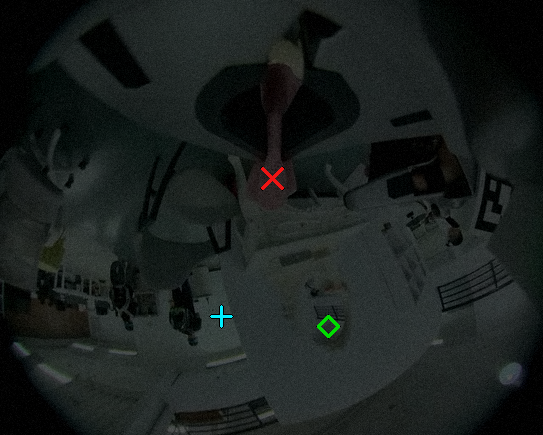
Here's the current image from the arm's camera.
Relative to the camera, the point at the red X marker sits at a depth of 10.2 cm.
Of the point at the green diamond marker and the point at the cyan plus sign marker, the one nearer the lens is the point at the green diamond marker.
